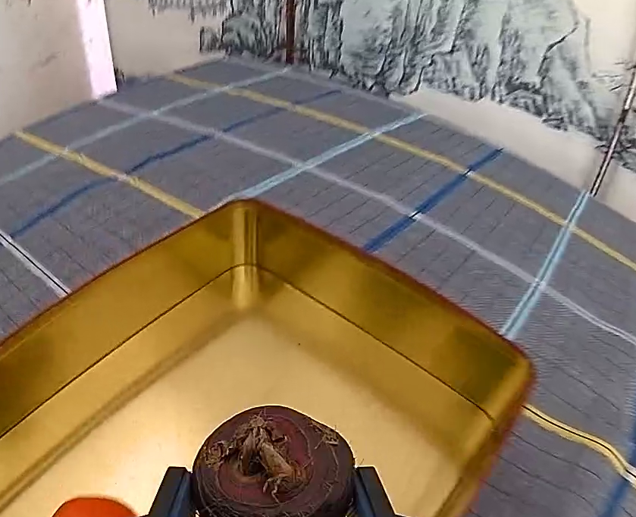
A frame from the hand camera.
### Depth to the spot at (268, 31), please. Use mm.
Estimated at 707 mm.

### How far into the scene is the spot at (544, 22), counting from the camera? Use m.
That's 0.483 m.

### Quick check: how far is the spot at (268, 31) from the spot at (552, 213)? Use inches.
Looks like 21.3 in.

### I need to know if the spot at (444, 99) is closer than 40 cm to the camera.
Nope

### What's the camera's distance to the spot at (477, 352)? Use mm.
Estimated at 200 mm.

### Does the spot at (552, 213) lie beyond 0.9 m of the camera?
Nope

